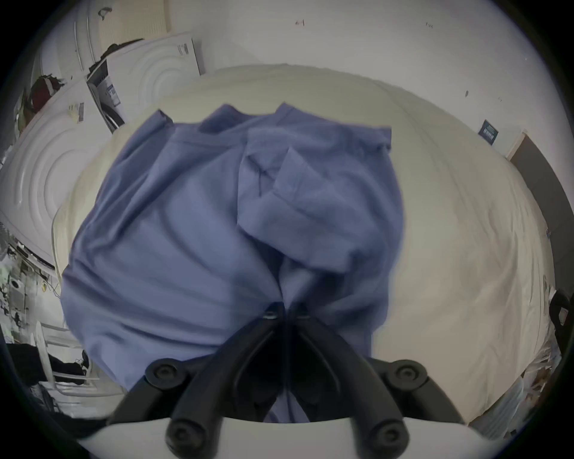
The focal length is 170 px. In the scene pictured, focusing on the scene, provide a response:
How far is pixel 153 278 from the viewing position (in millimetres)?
109

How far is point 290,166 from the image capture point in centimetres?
14.3

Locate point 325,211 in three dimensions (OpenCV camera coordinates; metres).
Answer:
(0.030, -0.015, 0.130)

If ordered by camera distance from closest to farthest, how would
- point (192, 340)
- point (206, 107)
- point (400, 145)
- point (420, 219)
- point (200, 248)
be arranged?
point (192, 340), point (200, 248), point (420, 219), point (400, 145), point (206, 107)

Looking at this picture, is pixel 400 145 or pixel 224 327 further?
pixel 400 145

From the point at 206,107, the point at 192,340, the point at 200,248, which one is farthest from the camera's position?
the point at 206,107

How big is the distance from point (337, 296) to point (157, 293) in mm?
142

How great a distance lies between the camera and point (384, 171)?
164mm

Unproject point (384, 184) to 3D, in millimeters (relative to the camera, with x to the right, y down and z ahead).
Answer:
(104, -49, 159)

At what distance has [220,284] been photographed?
114 mm

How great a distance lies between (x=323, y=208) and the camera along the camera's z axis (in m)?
0.130

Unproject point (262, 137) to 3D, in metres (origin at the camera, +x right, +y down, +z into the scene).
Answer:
(-0.027, -0.102, 0.168)

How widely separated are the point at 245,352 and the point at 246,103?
369mm

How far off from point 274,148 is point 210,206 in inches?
3.41

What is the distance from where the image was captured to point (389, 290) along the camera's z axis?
114 mm

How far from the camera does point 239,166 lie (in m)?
0.156

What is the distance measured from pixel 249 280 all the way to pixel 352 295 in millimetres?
75

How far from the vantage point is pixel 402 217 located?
0.466ft

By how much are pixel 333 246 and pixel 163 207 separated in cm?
15.9

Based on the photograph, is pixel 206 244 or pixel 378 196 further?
pixel 378 196

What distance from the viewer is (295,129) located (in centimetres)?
17.5

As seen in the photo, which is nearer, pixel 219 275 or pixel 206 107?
pixel 219 275

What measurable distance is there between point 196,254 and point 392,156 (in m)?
0.259
